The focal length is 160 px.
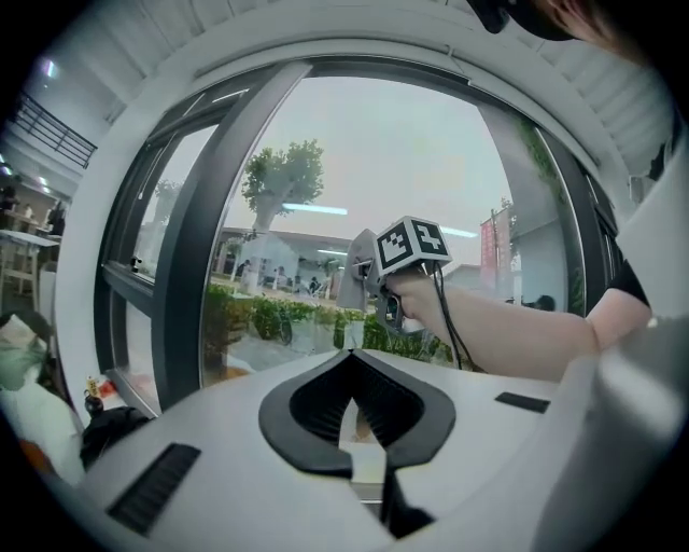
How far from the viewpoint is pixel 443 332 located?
17.6 centimetres

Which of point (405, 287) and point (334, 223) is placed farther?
point (334, 223)

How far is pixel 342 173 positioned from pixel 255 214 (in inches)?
13.59

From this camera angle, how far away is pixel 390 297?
23.4 cm

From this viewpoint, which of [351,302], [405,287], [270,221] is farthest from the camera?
[270,221]

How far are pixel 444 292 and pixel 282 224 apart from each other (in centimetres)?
49.8

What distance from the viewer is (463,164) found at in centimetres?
54.0

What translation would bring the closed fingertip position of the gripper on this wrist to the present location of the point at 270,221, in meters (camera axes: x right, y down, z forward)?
(-0.257, -0.217, 0.388)

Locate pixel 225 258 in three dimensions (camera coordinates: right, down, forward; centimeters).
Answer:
(-37.5, -4.0, 43.7)

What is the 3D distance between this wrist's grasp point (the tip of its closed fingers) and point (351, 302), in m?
0.223

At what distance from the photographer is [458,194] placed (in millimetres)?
536

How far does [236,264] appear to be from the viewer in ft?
1.484

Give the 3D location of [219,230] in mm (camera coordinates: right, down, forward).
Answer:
(-389, -125, 416)

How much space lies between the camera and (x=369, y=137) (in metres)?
0.569

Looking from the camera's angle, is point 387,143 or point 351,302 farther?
point 387,143

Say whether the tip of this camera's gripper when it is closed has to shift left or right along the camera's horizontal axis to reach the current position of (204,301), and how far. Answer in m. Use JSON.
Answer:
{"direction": "left", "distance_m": 0.428}

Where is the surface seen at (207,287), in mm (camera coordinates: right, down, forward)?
(-414, 49, 397)

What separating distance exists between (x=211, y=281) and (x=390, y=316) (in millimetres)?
507

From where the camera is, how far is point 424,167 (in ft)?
1.830

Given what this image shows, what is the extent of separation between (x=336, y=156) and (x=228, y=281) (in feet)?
1.939

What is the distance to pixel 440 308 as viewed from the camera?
0.178 meters

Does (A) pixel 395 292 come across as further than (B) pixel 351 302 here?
No

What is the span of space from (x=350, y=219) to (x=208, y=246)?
1.494ft

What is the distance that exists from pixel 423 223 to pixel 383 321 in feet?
0.511

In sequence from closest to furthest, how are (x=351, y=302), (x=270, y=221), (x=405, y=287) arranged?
1. (x=405, y=287)
2. (x=351, y=302)
3. (x=270, y=221)

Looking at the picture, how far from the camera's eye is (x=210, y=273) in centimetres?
40.5
